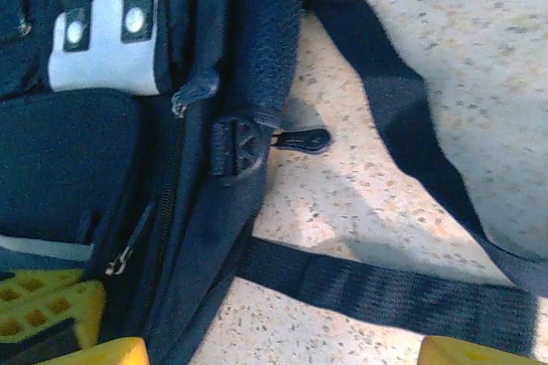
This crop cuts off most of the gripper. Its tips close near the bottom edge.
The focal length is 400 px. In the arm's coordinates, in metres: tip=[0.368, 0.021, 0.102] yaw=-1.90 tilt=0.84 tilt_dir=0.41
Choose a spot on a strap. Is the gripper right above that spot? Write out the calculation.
Strap: pixel (387, 287)
Going straight down, the gripper lands at: (409, 315)
Offset right in the image ≈ -0.009 m
Offset up in the image ≈ 0.011 m
Image right, in the arm's axes = (cos(yaw), sin(yaw)) = (cos(-1.90), sin(-1.90)) = (-0.323, -0.946)
Image up, in the arm's axes = (-sin(yaw), cos(yaw)) = (0.946, -0.323)
Move = offset right × image right + offset up × image up = -0.009 × (-0.323, -0.946) + 0.011 × (0.946, -0.323) = (0.013, 0.005) m
Goal = tip + move = (0.368, 0.021) + (0.013, 0.005) = (0.381, 0.026) m
Distance to move = √(0.013² + 0.005²) = 0.014 m
Lined up (within 0.02 m)? 0.014 < 0.02, so yes
